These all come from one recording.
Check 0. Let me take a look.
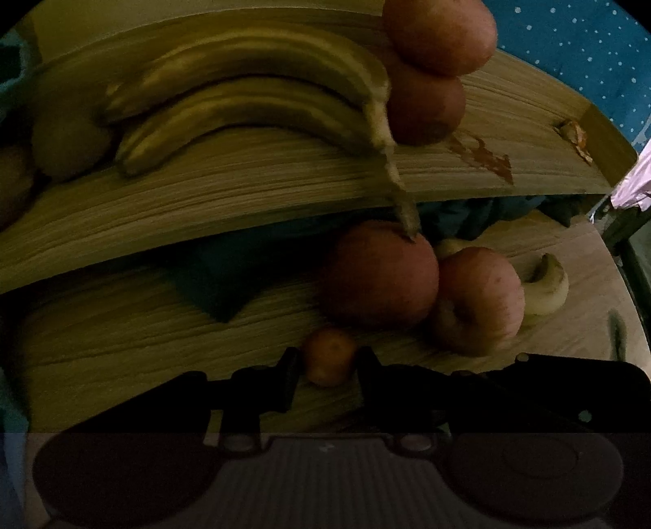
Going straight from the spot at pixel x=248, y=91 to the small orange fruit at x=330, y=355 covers fourteen centimetres.
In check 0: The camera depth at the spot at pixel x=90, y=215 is eleven centimetres.
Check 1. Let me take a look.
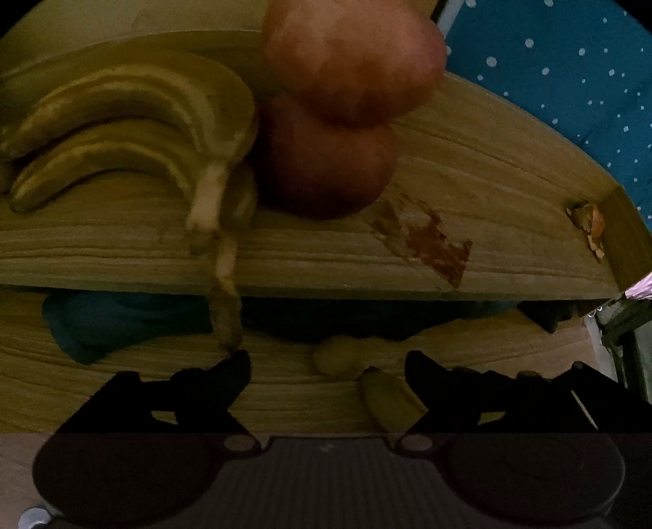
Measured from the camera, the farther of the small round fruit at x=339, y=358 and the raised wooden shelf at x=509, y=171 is the raised wooden shelf.
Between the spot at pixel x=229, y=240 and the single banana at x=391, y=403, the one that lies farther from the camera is the single banana at x=391, y=403.
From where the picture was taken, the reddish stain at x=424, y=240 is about sixteen centimetres away.
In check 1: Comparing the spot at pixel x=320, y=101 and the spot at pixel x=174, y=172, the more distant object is the spot at pixel x=174, y=172.
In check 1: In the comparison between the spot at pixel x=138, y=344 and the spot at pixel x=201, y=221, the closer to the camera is the spot at pixel x=201, y=221.
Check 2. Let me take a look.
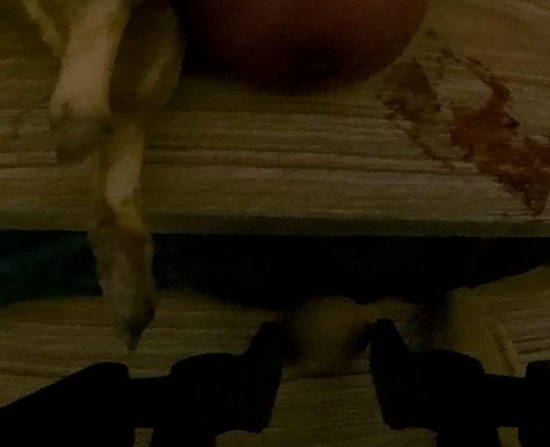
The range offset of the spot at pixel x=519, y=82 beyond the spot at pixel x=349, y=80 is three centimetres.
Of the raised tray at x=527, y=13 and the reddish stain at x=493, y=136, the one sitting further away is the raised tray.
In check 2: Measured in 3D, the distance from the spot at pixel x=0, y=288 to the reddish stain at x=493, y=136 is fifteen centimetres.
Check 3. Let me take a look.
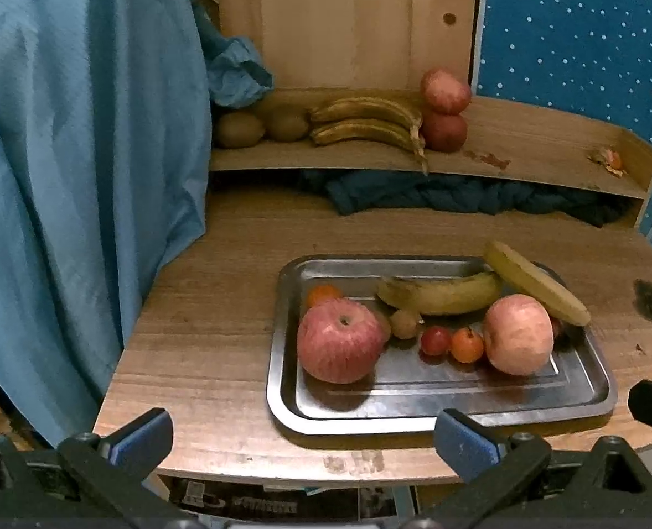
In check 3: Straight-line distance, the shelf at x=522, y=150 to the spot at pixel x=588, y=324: twenty-nine centimetres.
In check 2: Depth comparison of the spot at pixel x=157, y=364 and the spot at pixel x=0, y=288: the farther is the spot at pixel x=157, y=364.
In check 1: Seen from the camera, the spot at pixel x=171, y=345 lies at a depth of sixteen centimetres.
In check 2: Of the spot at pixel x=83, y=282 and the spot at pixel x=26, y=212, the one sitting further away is the spot at pixel x=83, y=282.
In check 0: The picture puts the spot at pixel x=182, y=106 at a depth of twelve centimetres.
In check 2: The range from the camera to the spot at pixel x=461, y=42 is sixteen centimetres.
